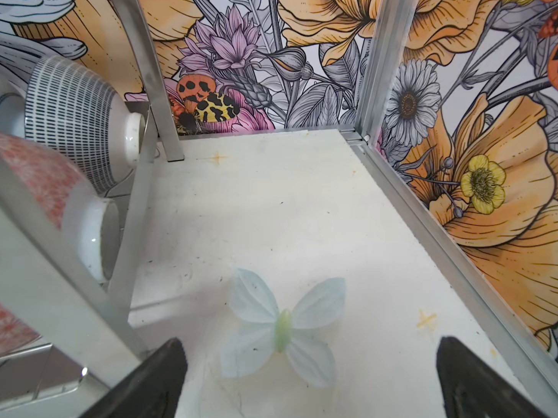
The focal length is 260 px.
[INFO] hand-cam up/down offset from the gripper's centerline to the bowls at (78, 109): up: 0.062 metres
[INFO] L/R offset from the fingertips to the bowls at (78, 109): left: 0.167 metres
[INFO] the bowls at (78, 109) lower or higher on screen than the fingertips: higher
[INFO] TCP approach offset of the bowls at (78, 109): 0.138 metres
